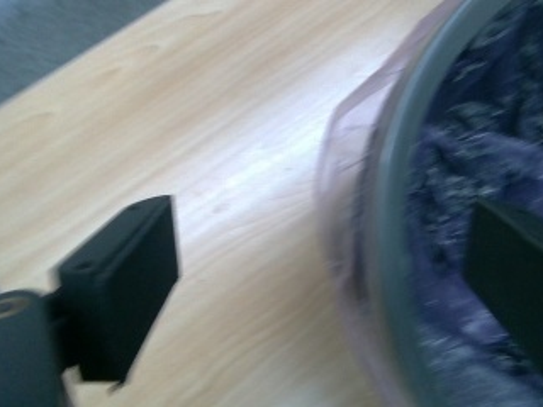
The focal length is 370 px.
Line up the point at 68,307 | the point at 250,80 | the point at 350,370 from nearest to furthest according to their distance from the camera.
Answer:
1. the point at 68,307
2. the point at 350,370
3. the point at 250,80

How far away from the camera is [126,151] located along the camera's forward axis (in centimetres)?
42.0

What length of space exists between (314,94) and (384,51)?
9.8 cm

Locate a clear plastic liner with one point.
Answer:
(345, 170)

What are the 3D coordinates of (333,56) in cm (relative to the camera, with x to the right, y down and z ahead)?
(7.3, -17.2, 42.7)

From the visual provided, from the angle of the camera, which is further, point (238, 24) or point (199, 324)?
point (238, 24)

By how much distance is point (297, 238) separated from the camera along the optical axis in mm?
405

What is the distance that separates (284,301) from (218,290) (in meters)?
0.07

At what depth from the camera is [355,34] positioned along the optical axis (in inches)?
16.91

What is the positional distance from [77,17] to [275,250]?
1.10 metres

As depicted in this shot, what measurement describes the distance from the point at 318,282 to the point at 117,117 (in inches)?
11.45

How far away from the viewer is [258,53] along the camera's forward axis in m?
0.43

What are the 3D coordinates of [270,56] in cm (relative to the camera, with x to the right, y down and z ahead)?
(-0.1, -17.1, 42.8)

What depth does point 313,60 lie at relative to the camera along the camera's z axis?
16.81 inches

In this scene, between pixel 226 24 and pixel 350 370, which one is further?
pixel 226 24

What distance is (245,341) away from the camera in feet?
1.30

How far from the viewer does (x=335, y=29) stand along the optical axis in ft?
1.41

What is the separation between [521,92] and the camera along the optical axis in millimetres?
205
